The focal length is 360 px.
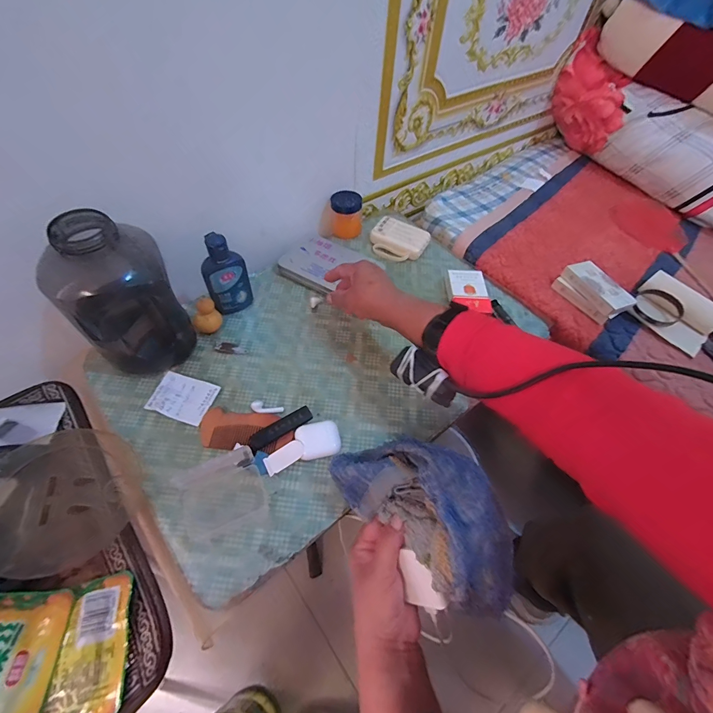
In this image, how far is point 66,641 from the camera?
315 millimetres

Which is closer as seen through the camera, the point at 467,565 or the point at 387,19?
the point at 467,565

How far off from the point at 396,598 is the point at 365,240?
56.5cm

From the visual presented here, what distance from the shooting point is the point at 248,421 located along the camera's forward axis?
0.457m

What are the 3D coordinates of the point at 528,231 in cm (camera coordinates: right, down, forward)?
(33.9, -24.7, 72.0)

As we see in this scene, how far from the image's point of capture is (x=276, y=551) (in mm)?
382

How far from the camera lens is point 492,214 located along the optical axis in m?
0.749

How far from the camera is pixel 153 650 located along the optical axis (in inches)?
12.59

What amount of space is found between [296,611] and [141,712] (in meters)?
0.296

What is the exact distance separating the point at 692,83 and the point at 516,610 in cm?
110.6

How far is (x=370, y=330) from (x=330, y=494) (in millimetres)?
251

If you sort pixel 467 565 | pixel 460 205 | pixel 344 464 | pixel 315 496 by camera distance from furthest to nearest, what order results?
pixel 460 205 > pixel 315 496 > pixel 344 464 > pixel 467 565

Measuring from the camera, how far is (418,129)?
0.679 m

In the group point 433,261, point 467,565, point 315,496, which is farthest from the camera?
point 433,261

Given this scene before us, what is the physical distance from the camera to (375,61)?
0.541 metres

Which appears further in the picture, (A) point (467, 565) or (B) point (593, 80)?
(B) point (593, 80)

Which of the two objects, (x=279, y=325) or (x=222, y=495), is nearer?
(x=222, y=495)

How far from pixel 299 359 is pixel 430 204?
0.462 m

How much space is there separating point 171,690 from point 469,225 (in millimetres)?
1039

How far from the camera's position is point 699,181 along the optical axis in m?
0.751

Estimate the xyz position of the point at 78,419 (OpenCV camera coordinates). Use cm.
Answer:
(-33.7, 7.7, 44.1)

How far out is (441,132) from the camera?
0.721m

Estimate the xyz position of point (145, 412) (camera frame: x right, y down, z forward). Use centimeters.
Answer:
(-26.8, 7.1, 46.3)
